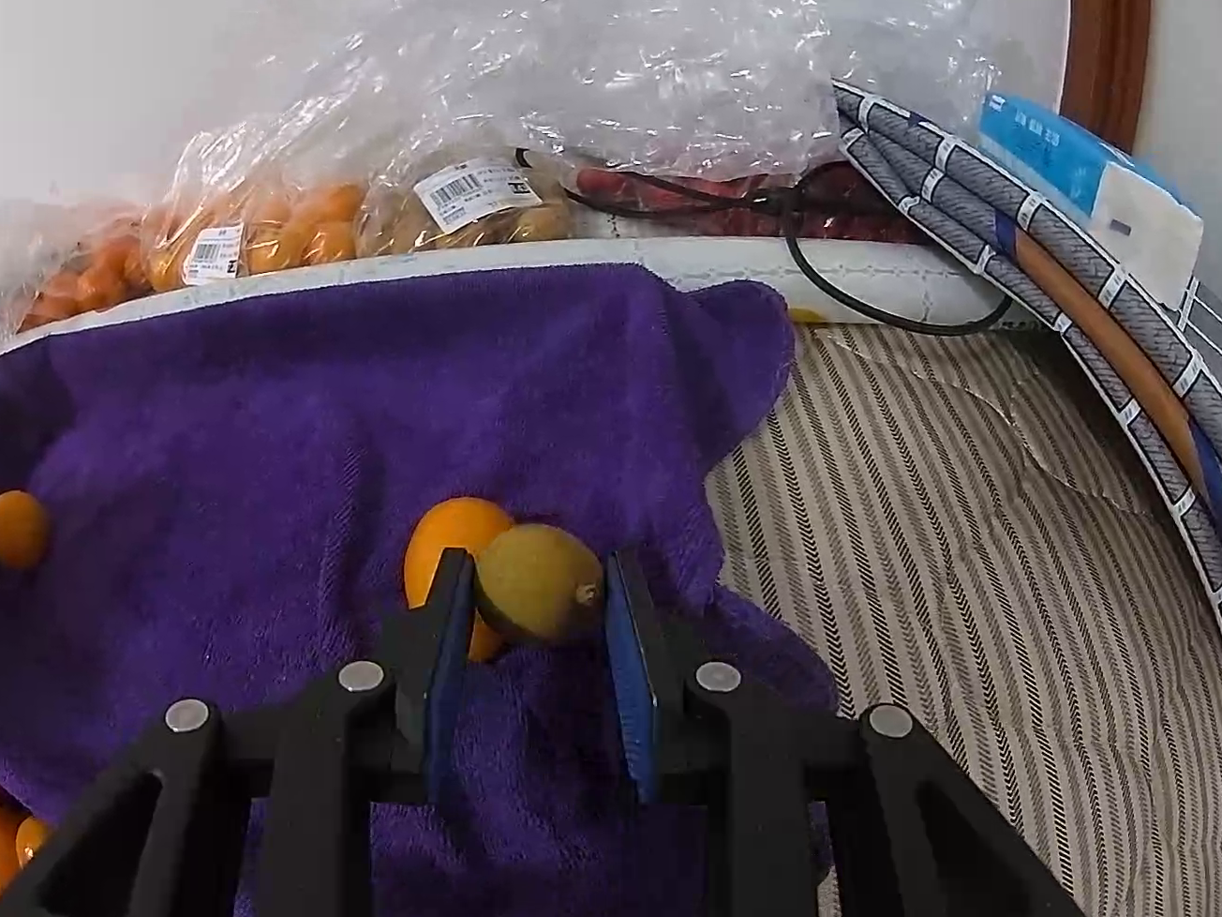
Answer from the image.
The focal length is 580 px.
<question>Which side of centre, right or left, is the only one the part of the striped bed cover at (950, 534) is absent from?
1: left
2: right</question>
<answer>1</answer>
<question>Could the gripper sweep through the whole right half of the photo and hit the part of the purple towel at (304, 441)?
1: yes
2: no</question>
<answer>2</answer>
